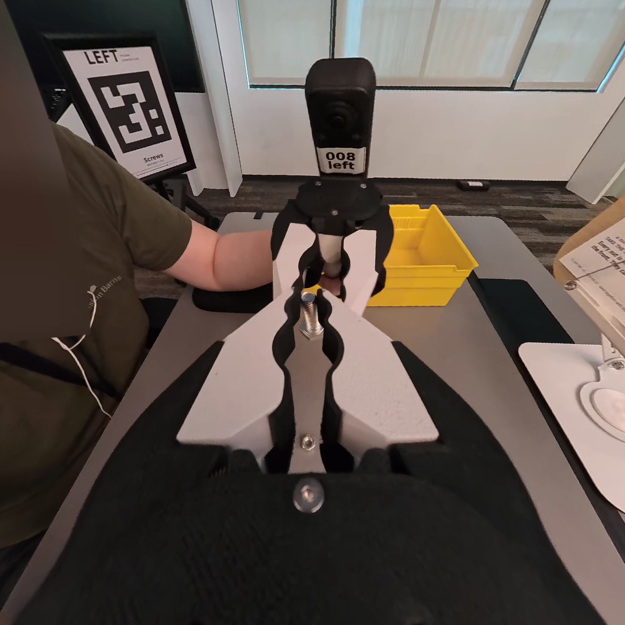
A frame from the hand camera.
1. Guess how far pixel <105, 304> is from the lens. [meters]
0.354 m
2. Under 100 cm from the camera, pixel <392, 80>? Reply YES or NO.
NO
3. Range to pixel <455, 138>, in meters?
2.464 m
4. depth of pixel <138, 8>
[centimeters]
95.6 cm
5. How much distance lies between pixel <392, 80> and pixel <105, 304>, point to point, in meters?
2.895 m
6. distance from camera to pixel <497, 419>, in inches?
13.7 in
